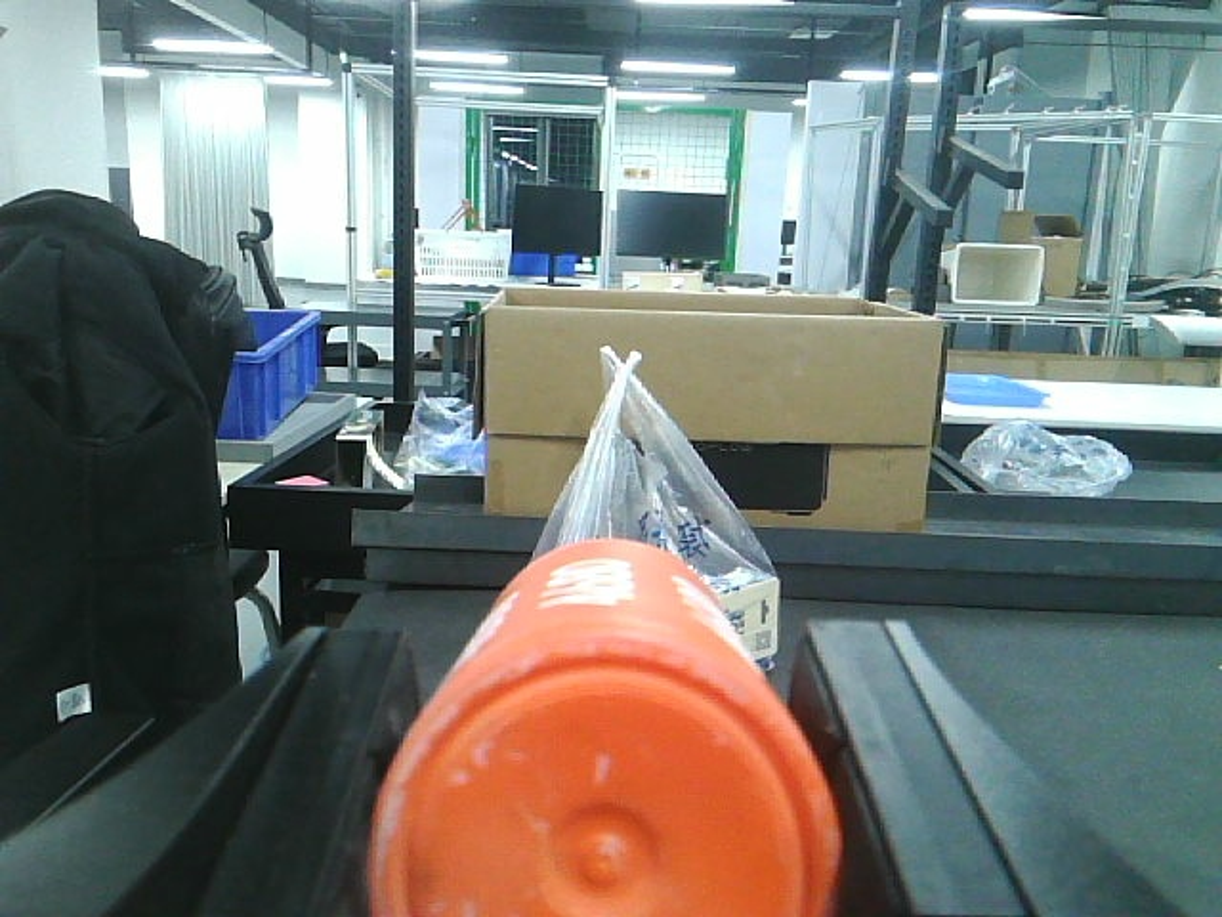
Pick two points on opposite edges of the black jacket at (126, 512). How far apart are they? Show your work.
Actual size: about 54.8 cm
Endpoints: (126, 214), (126, 728)
Apparent size = 728 - 214 = 514 px
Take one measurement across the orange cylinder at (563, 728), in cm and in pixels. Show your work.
Actual size: about 3.4 cm
Endpoints: (413, 728), (797, 728)
Apparent size = 797 - 413 = 384 px
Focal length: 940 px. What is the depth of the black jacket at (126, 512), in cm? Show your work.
Depth = focal length * actual size / apparent size = 940 * 54.8 / 514 = 100.2 cm
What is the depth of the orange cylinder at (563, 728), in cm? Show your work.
Depth = focal length * actual size / apparent size = 940 * 3.4 / 384 = 8.3 cm
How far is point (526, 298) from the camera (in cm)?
108.6
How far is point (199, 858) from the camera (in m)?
0.068
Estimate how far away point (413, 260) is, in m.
2.010
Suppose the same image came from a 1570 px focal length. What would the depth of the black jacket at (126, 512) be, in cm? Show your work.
Depth = focal length * actual size / apparent size = 1570 * 54.8 / 514 = 167.4 cm
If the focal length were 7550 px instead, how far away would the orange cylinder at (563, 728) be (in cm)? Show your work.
Depth = focal length * actual size / apparent size = 7550 * 3.4 / 384 = 66.8 cm
